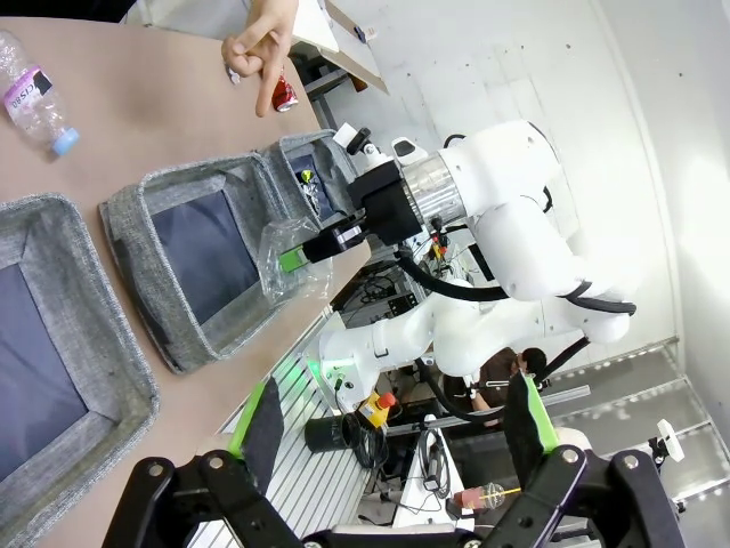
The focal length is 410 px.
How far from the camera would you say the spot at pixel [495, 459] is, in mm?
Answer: roughly 2912mm
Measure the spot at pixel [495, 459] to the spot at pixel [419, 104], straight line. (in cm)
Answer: roughly 293.1cm
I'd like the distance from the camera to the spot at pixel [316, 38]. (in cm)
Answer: roughly 128.7cm
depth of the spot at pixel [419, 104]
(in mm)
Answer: roughly 3221mm
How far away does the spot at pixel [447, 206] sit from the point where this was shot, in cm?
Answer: roughly 44.6cm
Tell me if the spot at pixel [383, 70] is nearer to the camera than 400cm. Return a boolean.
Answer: true
